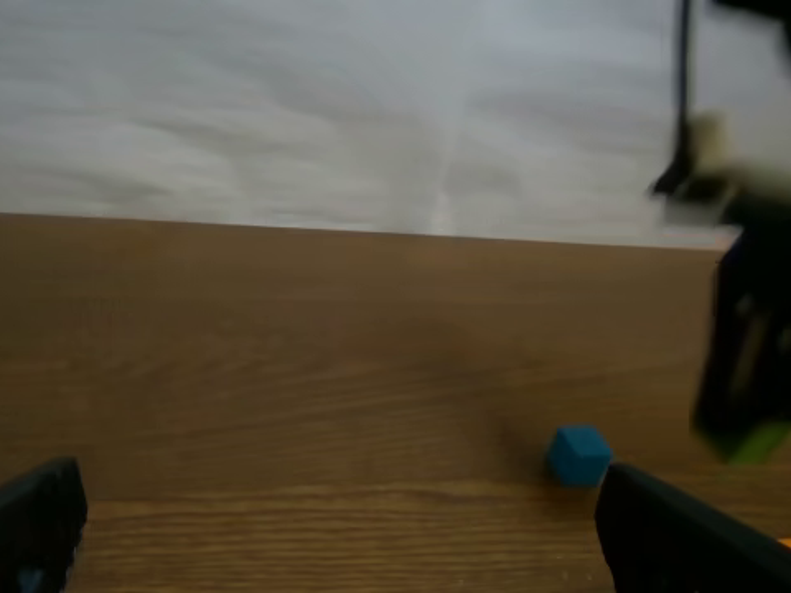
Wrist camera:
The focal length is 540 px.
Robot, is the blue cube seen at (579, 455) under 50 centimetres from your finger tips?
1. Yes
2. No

1

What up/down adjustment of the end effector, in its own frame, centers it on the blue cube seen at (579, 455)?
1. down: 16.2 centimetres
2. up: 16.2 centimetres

1

